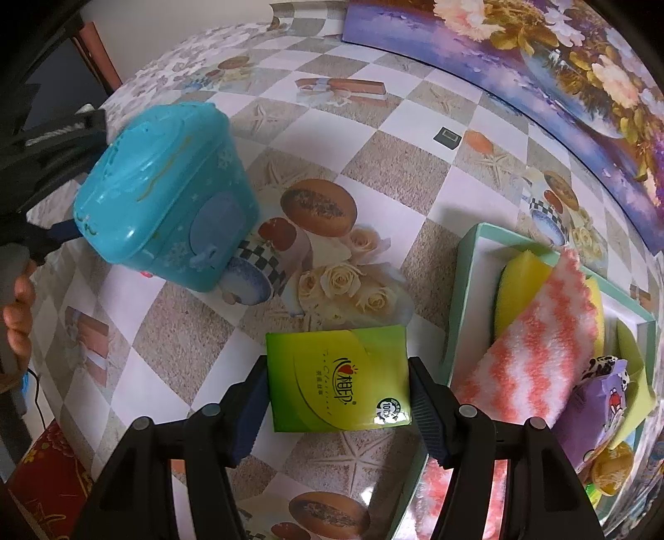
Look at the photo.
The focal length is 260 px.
Query: From the yellow sponge @ (519, 274), how far is the green tissue pack @ (338, 380)? Roughly is fine. Answer in a sentence.
Result: The estimated distance from the green tissue pack @ (338, 380) to the yellow sponge @ (519, 274) is 11 centimetres.
Query: From the teal plastic container @ (166, 208), how far is the pink-white striped cloth @ (527, 345)? Roughly is fine. Answer in a sentence.
Result: The estimated distance from the pink-white striped cloth @ (527, 345) to the teal plastic container @ (166, 208) is 16 centimetres.
Query: From the teal-rimmed box @ (465, 291), how far is point (457, 369)? Roughly is fine. Answer in a sentence.
Result: The estimated distance from point (457, 369) to the teal-rimmed box @ (465, 291) is 5 centimetres.
Query: From point (404, 218), how far is point (423, 447)? Roughly is fine. Answer in a sentence.
Result: The estimated distance from point (423, 447) to point (404, 218) is 14 centimetres.
Query: From point (309, 92), how far is point (176, 357)? Roughly is fine. Answer in a sentence.
Result: The estimated distance from point (176, 357) to point (309, 92) is 26 centimetres.
Query: From point (251, 106), how far is point (511, 150)? Roughly is fine. Answer in a sentence.
Result: The estimated distance from point (511, 150) to point (251, 106) is 25 centimetres.
Query: For this image, is the camera closer to the green tissue pack @ (338, 380) or not, when compared with the teal plastic container @ (166, 208)?
Result: no
Query: depth of the teal-rimmed box @ (465, 291)
Roughly is fine. Answer in a sentence.
Result: Along the camera's viewing axis, the teal-rimmed box @ (465, 291) is 11 centimetres out.
